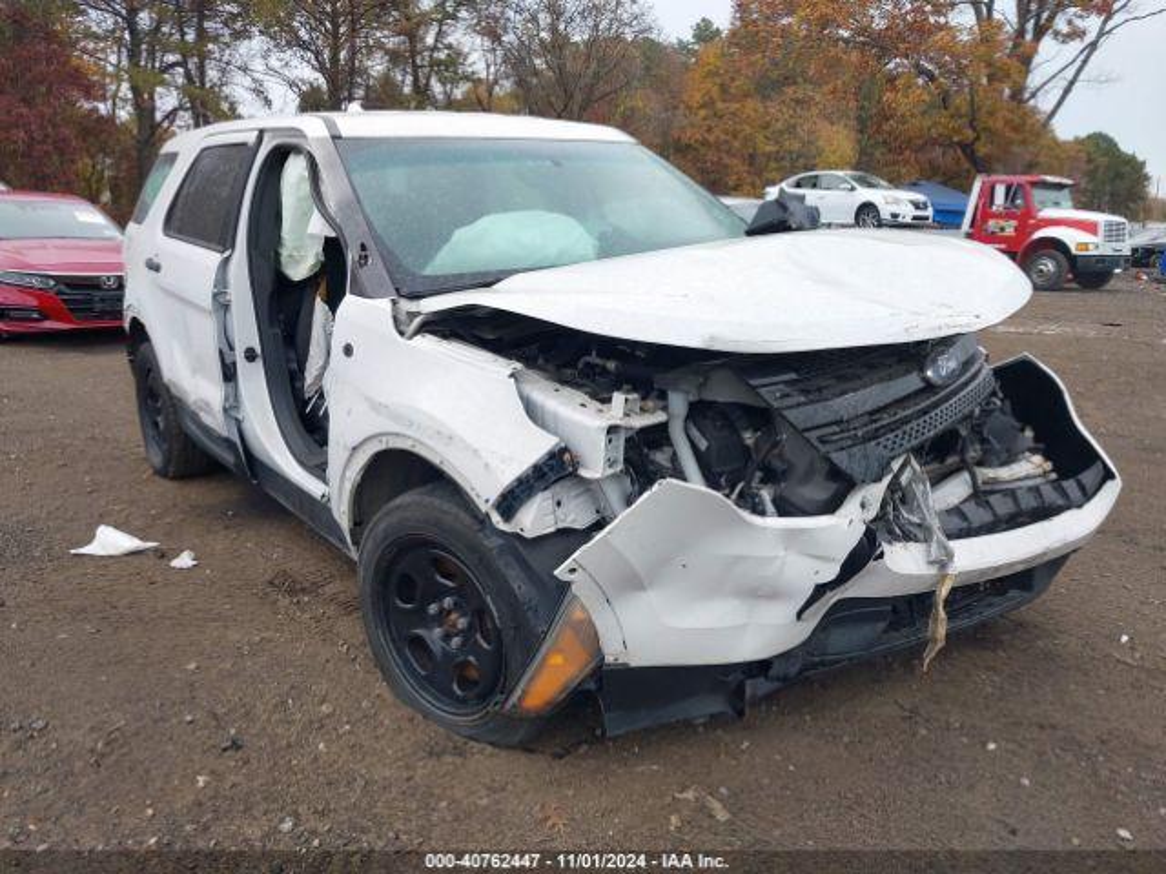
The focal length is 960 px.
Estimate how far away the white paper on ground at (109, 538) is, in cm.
425.4
